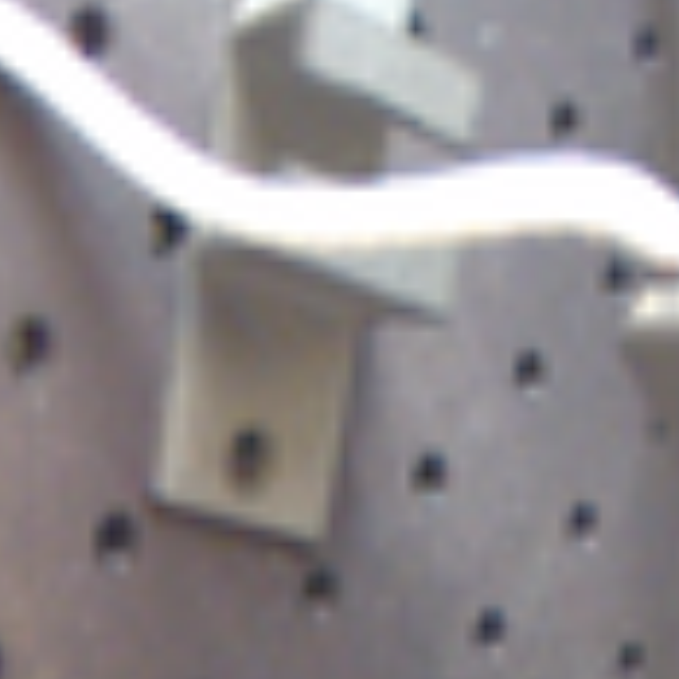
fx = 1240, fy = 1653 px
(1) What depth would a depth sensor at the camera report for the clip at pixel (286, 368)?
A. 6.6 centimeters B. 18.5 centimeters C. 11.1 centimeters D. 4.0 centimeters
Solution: B.
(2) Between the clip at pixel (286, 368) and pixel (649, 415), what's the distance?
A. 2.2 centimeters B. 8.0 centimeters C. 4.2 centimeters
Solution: B.
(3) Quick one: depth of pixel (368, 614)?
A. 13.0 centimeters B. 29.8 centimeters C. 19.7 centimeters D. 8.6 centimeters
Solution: C.
